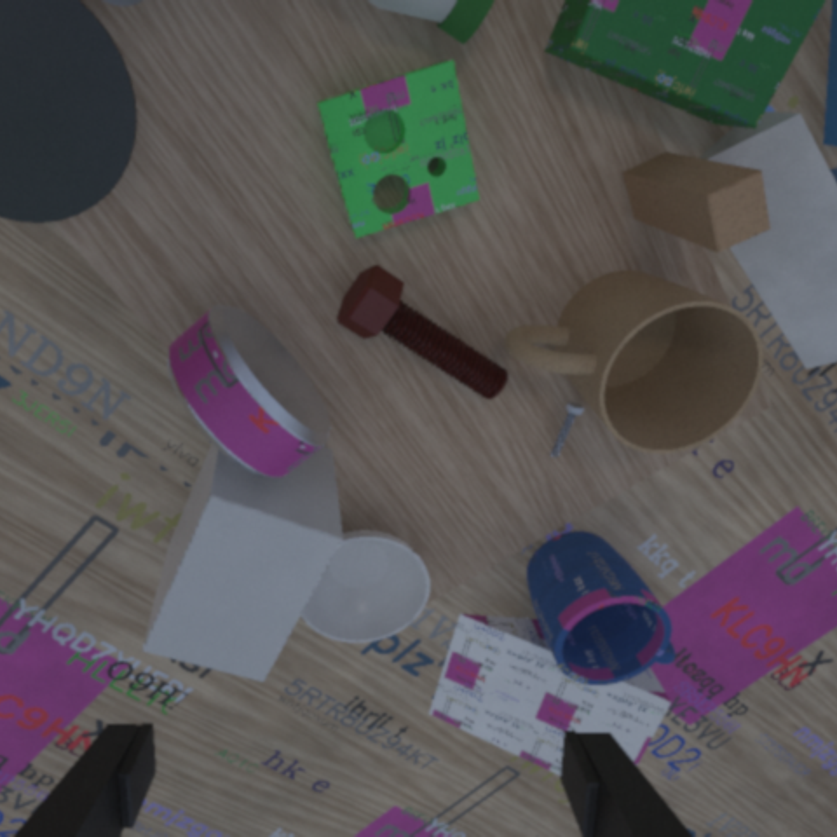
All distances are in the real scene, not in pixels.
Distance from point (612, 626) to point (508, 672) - 7.9 centimetres
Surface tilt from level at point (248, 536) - 0°
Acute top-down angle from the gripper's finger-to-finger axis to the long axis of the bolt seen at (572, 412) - 76°
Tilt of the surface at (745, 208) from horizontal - 0°
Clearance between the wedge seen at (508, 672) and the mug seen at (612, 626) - 1.3 centimetres
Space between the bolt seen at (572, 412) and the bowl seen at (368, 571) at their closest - 10.0 centimetres
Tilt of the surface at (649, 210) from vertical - 0°
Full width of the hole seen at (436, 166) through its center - 0.9 centimetres
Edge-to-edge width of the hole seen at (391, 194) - 1.8 centimetres
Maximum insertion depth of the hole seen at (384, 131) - 1.2 centimetres
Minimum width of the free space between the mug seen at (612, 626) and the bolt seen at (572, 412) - 6.3 centimetres
